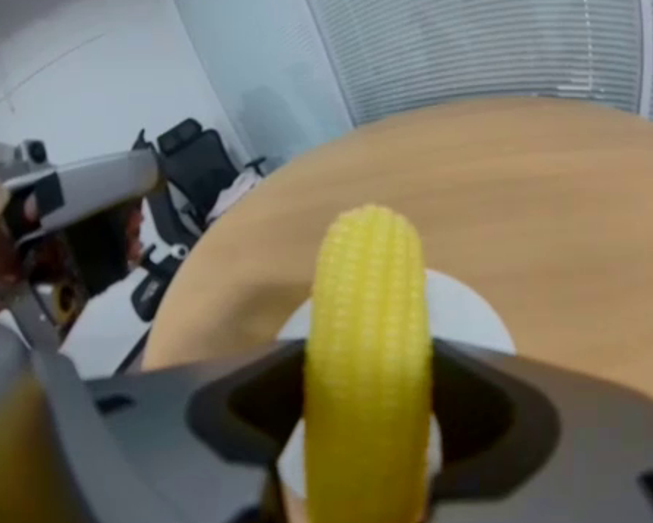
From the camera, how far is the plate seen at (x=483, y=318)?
approx. 8.9 cm

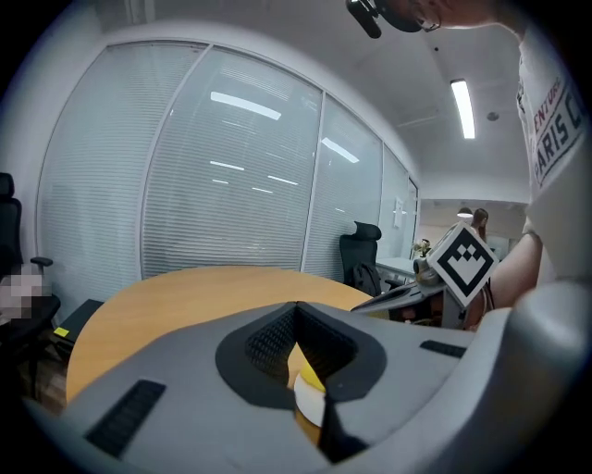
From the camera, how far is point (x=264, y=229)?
approx. 88.9 cm

